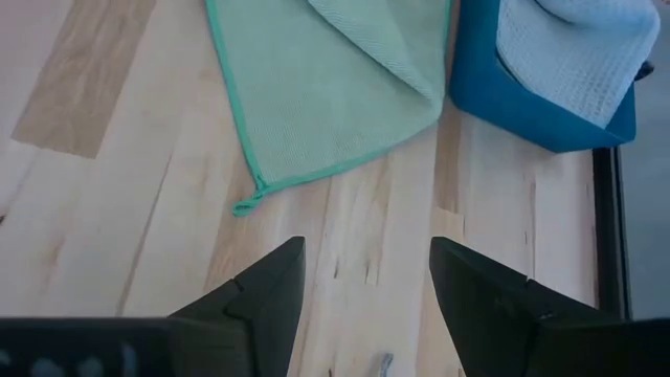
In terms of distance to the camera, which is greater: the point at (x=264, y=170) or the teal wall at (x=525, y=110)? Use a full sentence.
Measured from the camera, the farther of the point at (x=264, y=170) and the teal wall at (x=525, y=110) is the teal wall at (x=525, y=110).
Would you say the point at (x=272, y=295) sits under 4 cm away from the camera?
No.
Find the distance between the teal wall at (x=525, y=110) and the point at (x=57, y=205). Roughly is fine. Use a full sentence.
A string stretched from the teal wall at (x=525, y=110) to the point at (x=57, y=205) would measure 38 cm.
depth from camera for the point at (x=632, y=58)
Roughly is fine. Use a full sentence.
The camera sees the point at (x=632, y=58) at a depth of 35 cm.
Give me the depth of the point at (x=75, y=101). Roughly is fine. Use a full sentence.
The point at (x=75, y=101) sits 22 cm from the camera.
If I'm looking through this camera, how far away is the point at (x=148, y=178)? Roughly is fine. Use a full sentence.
From the viewpoint of this photo, the point at (x=148, y=178) is 23 cm away.
